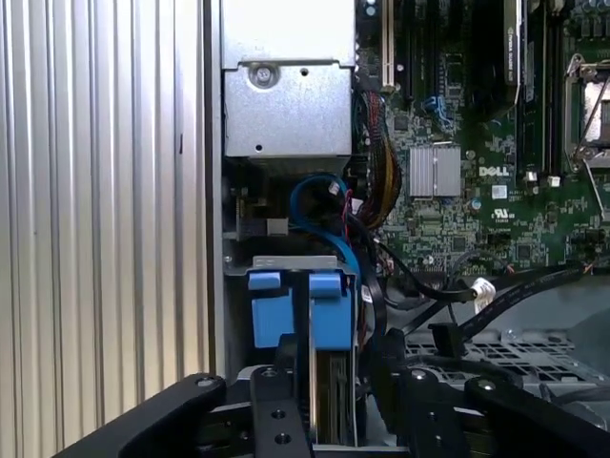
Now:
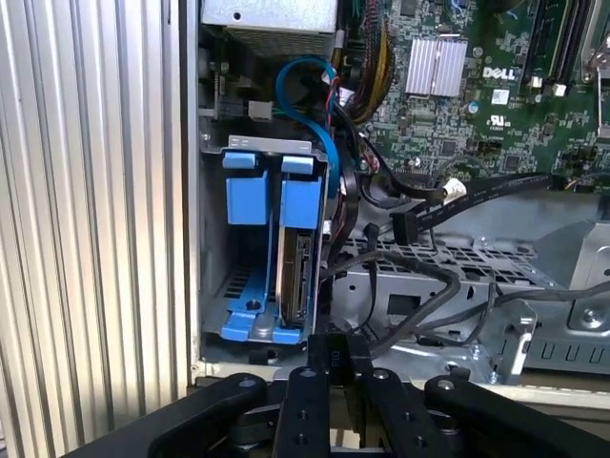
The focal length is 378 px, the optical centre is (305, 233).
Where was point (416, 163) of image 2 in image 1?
[430, 261]
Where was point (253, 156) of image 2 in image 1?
[278, 274]
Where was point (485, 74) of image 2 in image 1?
[481, 173]
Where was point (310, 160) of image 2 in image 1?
[337, 275]
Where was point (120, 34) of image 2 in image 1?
[135, 166]
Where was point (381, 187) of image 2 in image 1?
[397, 288]
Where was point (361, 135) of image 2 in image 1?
[376, 240]
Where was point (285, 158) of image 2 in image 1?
[312, 275]
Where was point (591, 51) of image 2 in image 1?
[573, 145]
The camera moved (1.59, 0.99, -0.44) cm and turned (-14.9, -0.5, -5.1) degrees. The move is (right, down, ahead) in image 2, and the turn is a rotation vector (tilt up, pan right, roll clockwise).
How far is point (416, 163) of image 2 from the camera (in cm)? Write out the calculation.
Same point in image 1: (430, 261)
Lens distortion: small
Without the rotation = (430, 261) rotated by (14.9, 0.5, 5.1) degrees = (436, 173)
Parallax in x = 436 − 416 = 20 px
Pixels from centre = 436 − 305 = 131 px
Depth = (focal length × move right − pixels from centre × move ahead) ÷ parallax = (378 × 1.59 − 131 × (-0.44)) ÷ 20 = (601.02 − (-57.64)) ÷ 20 = 658.66 ÷ 20 = 32.9 cm
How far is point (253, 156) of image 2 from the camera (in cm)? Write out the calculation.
Same point in image 1: (278, 274)
Lens distortion: small
Without the rotation = (278, 274) rotated by (14.9, 0.5, 5.1) degrees = (282, 173)
Parallax in x = 282 − 253 = 29 px
Pixels from centre = 282 − 305 = -23 px
Depth = (focal length × move right − pixels from centre × move ahead) ÷ parallax = (378 × 1.59 − (-23) × (-0.44)) ÷ 29 = (601.02 − 10.12) ÷ 29 = 590.9 ÷ 29 = 20.4 cm
